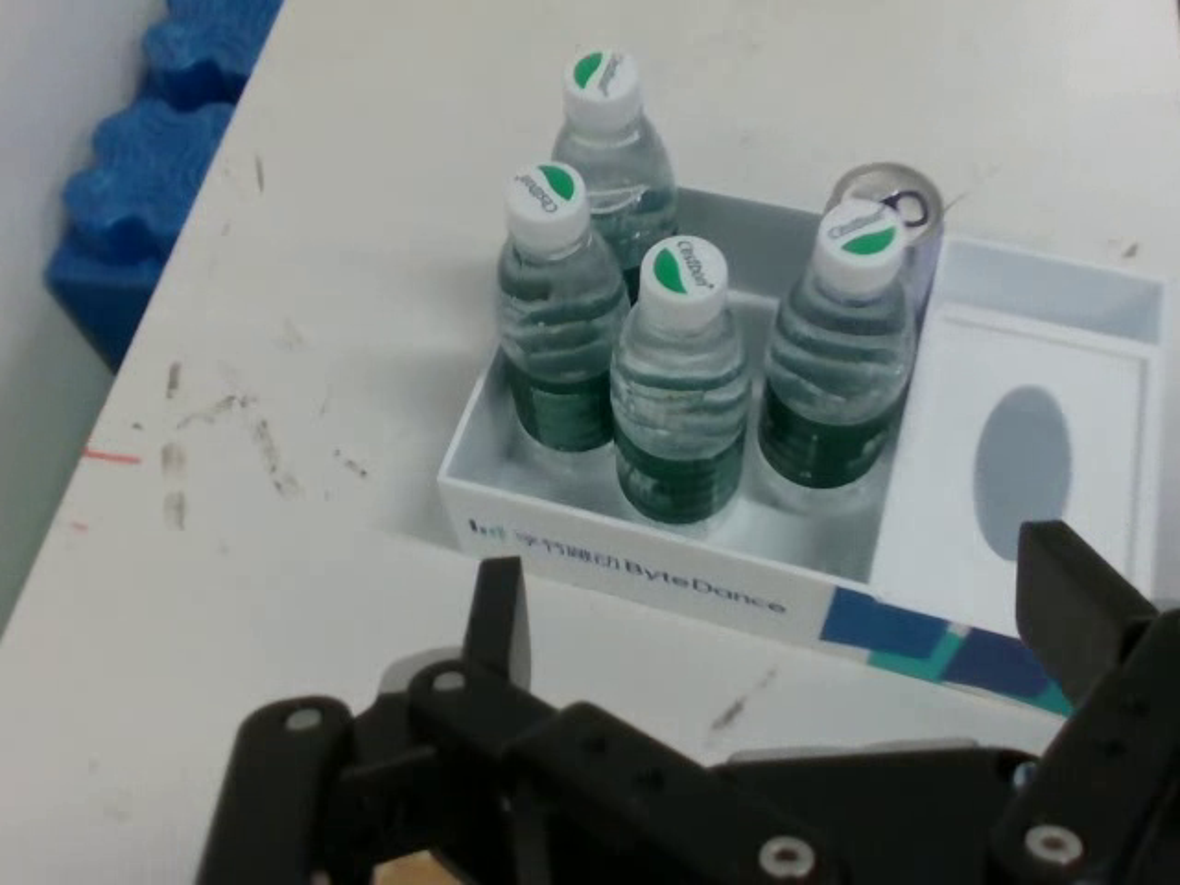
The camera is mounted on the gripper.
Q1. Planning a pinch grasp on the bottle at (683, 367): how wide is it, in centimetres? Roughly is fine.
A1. about 6 centimetres

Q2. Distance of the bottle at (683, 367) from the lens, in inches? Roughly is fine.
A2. about 17 inches

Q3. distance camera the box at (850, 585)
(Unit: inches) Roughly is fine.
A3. about 18 inches

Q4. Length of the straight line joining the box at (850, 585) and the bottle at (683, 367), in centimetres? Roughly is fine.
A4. about 12 centimetres

